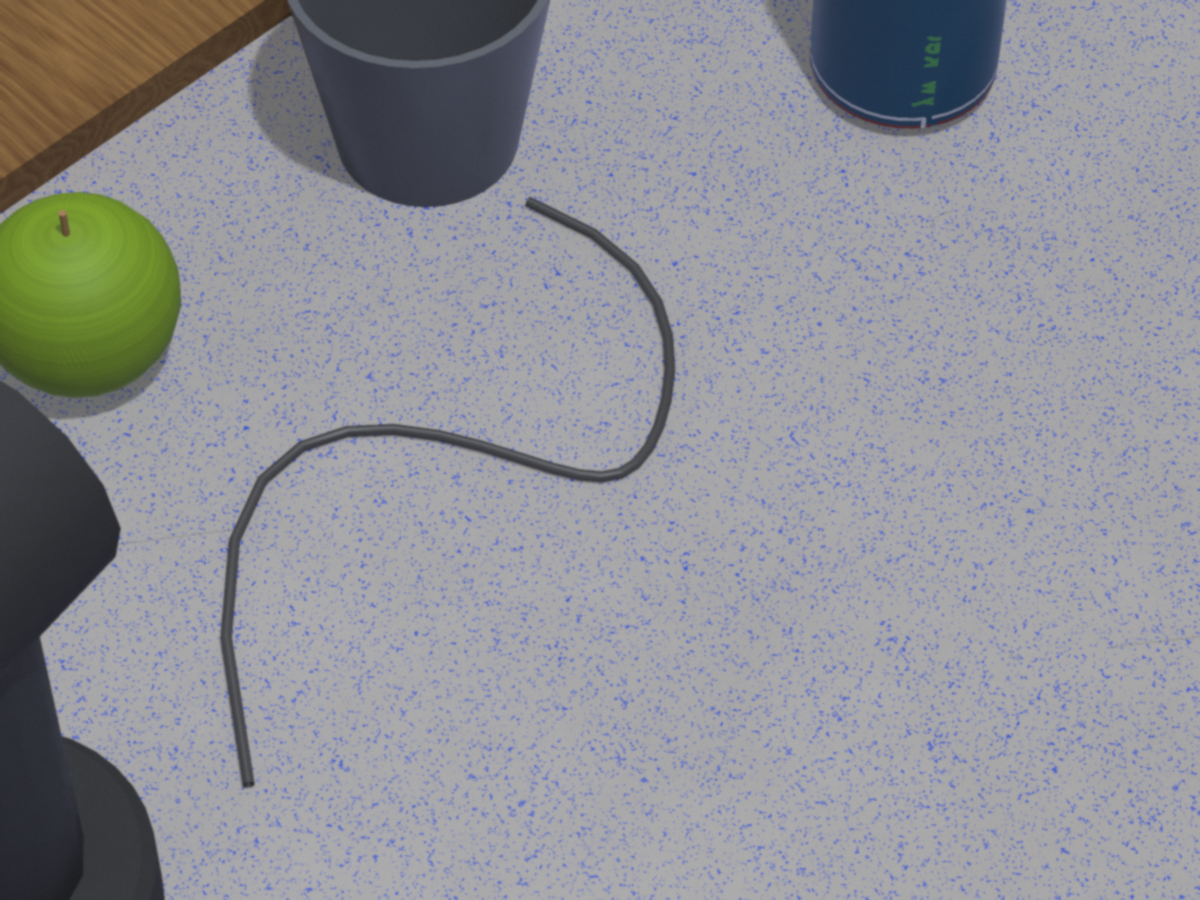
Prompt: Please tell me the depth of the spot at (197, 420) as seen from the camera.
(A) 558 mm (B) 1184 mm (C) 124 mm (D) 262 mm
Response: B

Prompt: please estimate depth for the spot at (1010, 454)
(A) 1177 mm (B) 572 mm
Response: A

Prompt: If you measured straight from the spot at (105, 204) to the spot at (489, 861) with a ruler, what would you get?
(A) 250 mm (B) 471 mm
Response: A

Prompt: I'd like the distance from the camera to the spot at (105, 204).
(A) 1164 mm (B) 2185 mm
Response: A

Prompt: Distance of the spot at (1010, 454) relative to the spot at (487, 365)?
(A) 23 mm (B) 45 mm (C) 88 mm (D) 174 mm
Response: D

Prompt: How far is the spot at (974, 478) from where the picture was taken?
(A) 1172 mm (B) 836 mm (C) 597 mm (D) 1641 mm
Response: A

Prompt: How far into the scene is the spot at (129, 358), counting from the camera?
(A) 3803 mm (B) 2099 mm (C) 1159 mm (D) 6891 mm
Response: C

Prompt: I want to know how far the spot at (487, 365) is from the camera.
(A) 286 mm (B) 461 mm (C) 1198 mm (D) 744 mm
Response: C

